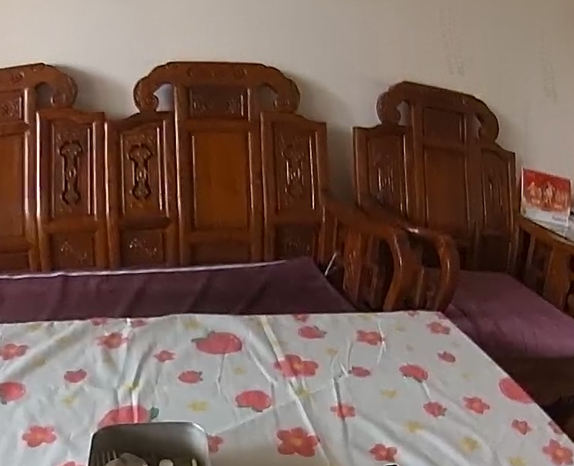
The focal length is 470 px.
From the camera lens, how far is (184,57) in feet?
4.790

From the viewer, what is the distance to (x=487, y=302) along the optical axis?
51.85 inches

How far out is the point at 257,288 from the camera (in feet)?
4.221

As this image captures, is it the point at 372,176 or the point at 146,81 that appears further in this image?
the point at 372,176

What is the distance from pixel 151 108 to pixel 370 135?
72.4 centimetres

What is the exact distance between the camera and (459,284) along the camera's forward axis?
1.457m

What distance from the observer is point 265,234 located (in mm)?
1518

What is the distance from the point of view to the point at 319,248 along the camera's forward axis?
1541mm

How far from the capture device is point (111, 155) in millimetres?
1398

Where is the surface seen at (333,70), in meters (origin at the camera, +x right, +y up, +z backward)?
(0.180, 0.567, -1.583)

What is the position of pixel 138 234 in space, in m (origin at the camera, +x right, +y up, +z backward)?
(-0.455, 0.001, -1.422)

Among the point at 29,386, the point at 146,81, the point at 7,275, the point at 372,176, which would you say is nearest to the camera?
the point at 29,386

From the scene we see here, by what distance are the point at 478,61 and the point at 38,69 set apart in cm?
157.4

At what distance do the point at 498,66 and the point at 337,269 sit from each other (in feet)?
3.720

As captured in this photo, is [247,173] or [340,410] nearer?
[340,410]

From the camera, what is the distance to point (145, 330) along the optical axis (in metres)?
0.777

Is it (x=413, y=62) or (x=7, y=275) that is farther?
(x=413, y=62)

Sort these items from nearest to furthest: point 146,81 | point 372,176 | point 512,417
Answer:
point 512,417, point 146,81, point 372,176

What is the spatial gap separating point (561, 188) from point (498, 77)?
1.663ft

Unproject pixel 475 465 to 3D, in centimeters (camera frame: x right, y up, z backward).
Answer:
(25.6, -27.3, -51.8)

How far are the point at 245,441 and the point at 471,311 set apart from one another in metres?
0.900

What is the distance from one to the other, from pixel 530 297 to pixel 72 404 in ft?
4.695

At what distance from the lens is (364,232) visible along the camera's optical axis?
1.211 metres
